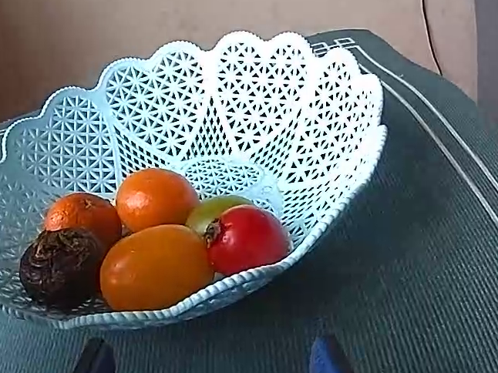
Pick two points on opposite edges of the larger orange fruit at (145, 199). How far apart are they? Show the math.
Physical span ≈ 3.9 cm
Edge pixels: (116, 204), (195, 191)
Span in pixels = √((195 − 116)² + (204 − 191)²) = 80 px
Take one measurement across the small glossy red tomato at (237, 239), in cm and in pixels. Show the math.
Physical span ≈ 2.8 cm
Edge pixels: (208, 247), (283, 227)
Span in pixels = √((283 − 208)² + (247 − 227)²) = 78 px
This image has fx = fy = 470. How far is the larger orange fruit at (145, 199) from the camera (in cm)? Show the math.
Depth = focal length × physical span ÷ span in pixels = 470 × 3.9 ÷ 80 = 22.9 cm
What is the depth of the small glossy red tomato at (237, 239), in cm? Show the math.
Depth = focal length × physical span ÷ span in pixels = 470 × 2.8 ÷ 78 = 16.9 cm
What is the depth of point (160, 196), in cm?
21.8
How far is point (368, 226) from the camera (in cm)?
22.1
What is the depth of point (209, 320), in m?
0.20
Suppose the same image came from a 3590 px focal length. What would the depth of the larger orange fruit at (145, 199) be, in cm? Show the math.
Depth = focal length × physical span ÷ span in pixels = 3590 × 3.9 ÷ 80 = 175.0 cm
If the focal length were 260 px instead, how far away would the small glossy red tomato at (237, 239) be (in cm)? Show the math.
Depth = focal length × physical span ÷ span in pixels = 260 × 2.8 ÷ 78 = 9.3 cm
